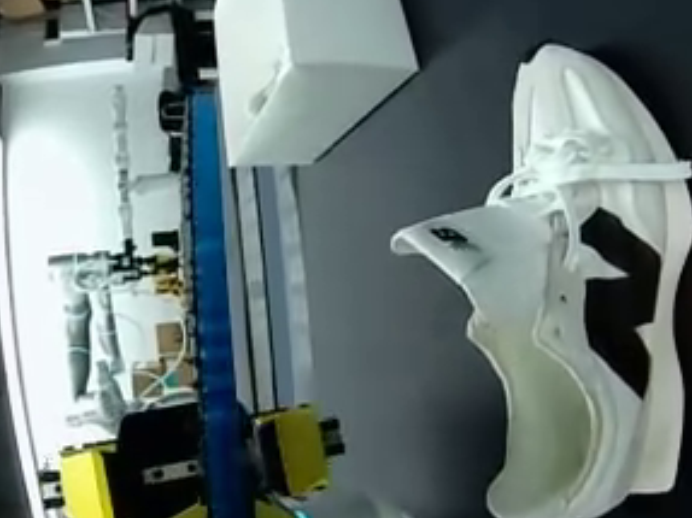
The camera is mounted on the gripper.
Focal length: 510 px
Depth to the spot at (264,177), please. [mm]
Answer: 1222mm
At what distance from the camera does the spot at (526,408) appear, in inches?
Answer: 10.6in
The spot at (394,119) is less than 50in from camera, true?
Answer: yep
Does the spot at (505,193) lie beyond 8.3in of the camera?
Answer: yep
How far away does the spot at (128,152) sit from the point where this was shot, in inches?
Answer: 154.2in
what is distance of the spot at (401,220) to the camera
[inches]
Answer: 23.3in
